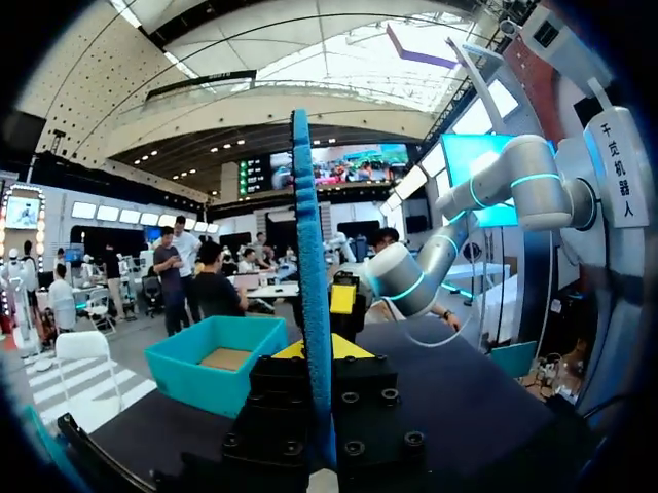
Distance of point (194, 172) from the lens in m?
Answer: About 6.25 m
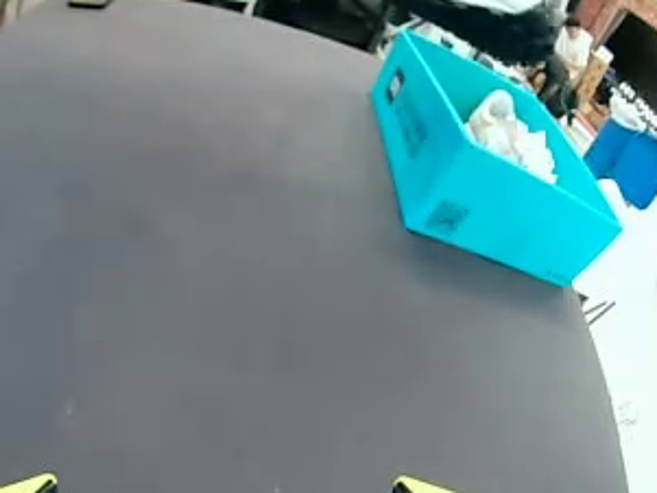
Distance of point (147, 374) from the lens in m?
Answer: About 0.31 m
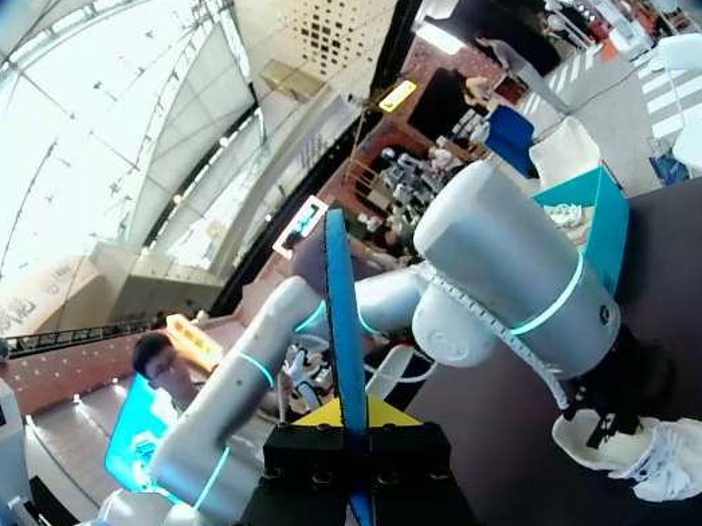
Distance of point (211, 126) from the lens in m?
Answer: About 4.76 m
